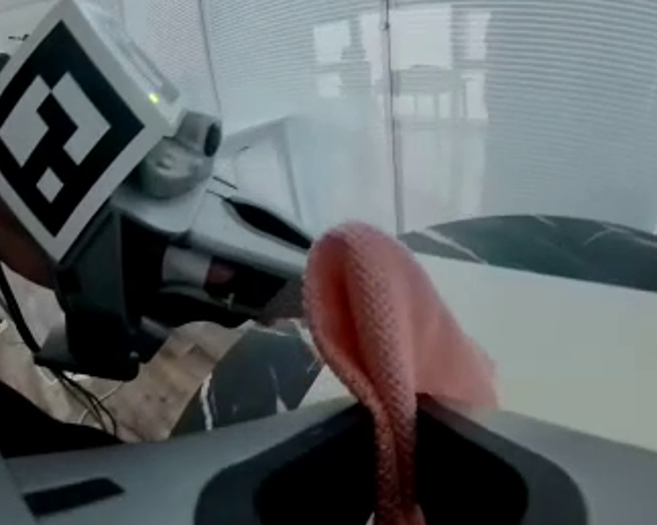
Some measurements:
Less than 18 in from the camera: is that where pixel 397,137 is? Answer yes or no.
No

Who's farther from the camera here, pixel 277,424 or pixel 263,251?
Pixel 263,251

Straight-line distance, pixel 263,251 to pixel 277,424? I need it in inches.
2.9 in

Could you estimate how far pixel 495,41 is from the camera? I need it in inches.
29.2 in

